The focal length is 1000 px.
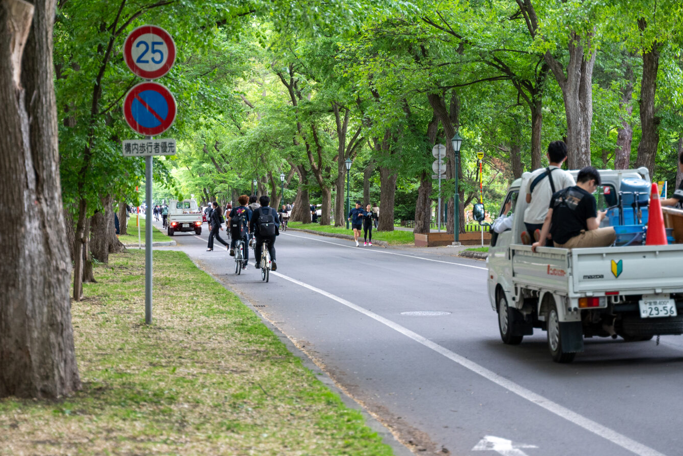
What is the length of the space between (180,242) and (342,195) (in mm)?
19220

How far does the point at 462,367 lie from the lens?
32.9 feet

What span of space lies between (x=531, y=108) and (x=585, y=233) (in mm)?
26538

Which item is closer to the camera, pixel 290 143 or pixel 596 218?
pixel 596 218

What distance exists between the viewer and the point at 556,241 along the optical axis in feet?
33.3

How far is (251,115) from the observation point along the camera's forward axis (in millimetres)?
79298

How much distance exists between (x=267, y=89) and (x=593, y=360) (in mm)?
65786

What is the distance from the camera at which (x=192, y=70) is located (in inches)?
1261

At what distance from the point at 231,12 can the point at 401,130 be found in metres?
31.1

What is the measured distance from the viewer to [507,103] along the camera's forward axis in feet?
135

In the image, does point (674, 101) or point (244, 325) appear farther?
point (674, 101)

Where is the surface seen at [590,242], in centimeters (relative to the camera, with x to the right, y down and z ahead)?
(246, 14, 993)

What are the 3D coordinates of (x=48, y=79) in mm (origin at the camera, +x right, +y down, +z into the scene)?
(-2336, -1182, 7898)

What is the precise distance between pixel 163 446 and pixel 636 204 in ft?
21.8

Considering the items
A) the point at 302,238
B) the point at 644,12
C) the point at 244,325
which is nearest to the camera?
the point at 244,325

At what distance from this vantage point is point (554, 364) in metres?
10.1

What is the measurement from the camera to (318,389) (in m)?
8.16

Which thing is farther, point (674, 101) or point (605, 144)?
point (605, 144)

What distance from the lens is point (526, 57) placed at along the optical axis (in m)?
32.5

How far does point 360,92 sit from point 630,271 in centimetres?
3192

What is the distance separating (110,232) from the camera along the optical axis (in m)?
28.3

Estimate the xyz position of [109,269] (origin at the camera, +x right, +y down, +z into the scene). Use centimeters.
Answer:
(-530, 95, 2270)

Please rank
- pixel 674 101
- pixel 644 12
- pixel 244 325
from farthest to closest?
pixel 674 101, pixel 644 12, pixel 244 325
